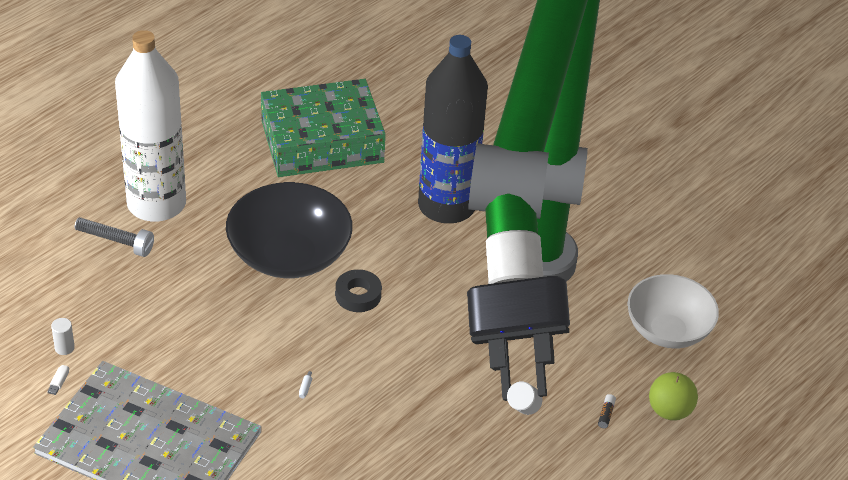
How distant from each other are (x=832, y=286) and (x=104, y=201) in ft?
3.54

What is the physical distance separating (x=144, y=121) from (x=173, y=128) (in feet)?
0.16

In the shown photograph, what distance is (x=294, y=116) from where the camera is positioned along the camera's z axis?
2.69 m

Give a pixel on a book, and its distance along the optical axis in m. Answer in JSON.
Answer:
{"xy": [144, 432], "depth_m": 2.311}

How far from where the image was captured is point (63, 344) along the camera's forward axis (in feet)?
7.87

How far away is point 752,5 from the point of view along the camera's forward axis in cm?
304.2

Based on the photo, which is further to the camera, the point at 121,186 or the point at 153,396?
the point at 121,186

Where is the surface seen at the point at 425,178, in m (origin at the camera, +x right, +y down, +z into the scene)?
(0.002, -0.090, 2.591)

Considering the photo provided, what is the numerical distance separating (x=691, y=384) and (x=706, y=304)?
0.577ft

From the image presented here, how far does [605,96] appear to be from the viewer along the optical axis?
9.360ft

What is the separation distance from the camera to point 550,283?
2.04 metres

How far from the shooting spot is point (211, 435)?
2313 millimetres

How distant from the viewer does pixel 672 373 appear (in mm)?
2372

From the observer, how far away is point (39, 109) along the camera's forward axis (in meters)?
2.76

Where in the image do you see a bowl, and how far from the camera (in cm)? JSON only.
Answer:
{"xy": [672, 310], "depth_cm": 252.2}

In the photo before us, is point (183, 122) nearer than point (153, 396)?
No

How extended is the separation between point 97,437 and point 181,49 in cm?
81.3

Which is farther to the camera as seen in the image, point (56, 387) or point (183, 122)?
point (183, 122)

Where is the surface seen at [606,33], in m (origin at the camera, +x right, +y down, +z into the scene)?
(0.306, -0.347, 2.968)
